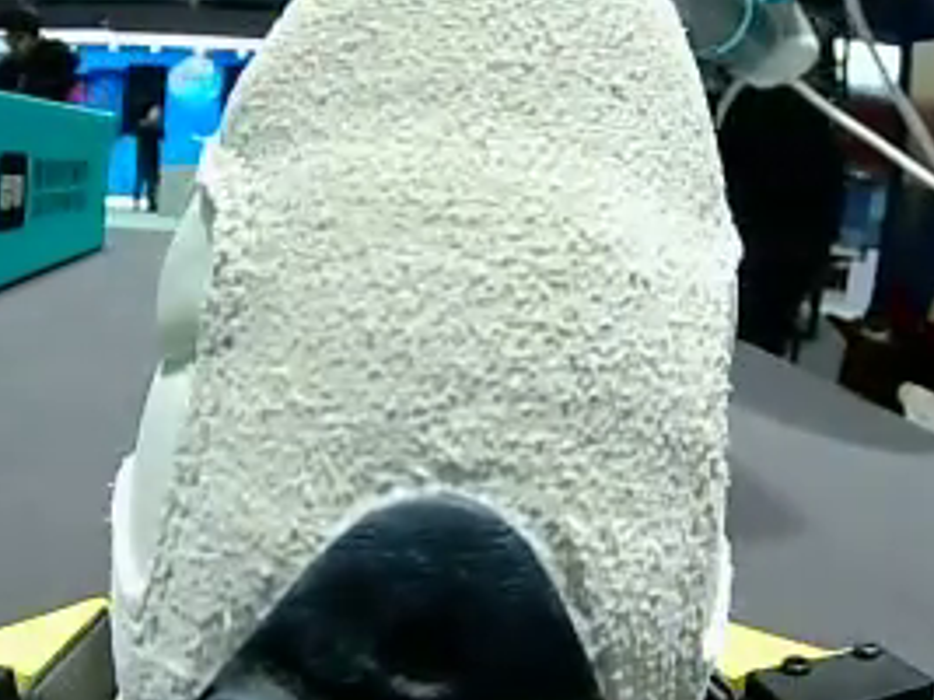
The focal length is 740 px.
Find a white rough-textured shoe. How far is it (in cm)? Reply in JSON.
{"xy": [449, 267], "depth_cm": 6.3}
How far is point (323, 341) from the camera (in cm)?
6.4
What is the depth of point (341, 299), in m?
0.064
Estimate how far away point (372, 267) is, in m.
0.064
